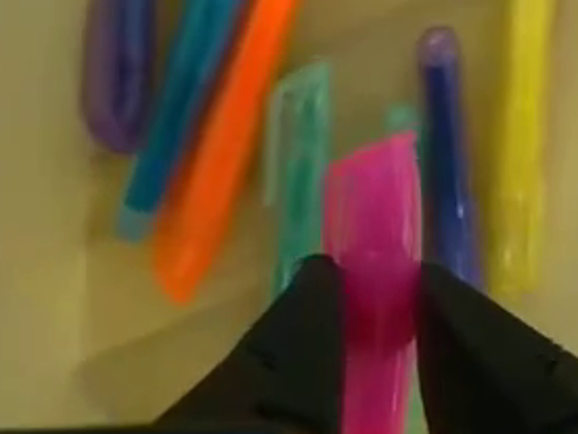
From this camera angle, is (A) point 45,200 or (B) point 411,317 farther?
(A) point 45,200

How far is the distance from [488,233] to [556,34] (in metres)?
0.052

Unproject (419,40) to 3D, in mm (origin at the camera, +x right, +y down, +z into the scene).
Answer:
(31, -42, 158)

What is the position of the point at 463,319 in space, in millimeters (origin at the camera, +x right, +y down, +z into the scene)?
(22, 13, 84)

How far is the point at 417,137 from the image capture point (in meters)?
0.164

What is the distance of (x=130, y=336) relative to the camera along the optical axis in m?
0.176

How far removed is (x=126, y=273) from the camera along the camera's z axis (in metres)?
0.171

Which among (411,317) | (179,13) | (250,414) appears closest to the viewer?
(250,414)

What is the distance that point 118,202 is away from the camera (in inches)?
6.52

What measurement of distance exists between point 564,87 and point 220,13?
0.086m

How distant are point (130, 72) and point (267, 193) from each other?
0.140 feet

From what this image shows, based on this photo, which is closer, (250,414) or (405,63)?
(250,414)

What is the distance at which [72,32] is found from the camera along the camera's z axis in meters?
0.154

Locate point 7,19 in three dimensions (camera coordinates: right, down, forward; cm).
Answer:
(-6.3, -4.4, 15.2)

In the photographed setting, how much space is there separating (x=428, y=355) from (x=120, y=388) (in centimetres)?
10.9

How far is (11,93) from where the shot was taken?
0.515ft

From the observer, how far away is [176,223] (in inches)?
6.43

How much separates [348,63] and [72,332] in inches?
3.76

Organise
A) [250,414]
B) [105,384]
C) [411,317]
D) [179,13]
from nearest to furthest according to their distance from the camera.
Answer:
[250,414], [411,317], [179,13], [105,384]

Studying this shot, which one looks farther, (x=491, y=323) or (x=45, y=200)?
(x=45, y=200)

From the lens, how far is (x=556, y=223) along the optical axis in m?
0.174

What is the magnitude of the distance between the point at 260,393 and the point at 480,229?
0.119 meters

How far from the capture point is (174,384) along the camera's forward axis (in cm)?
18.0
